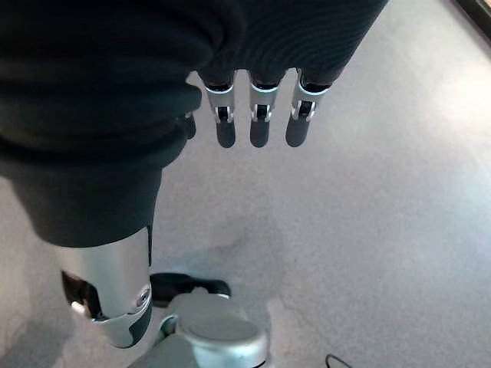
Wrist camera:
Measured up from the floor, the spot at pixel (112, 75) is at 534 millimetres.
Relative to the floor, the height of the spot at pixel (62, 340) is 16 millimetres.
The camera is 581 millimetres above the floor.
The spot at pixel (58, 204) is 509 millimetres above the floor.
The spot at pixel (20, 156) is 522 millimetres above the floor.
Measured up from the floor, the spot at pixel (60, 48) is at 541 millimetres.
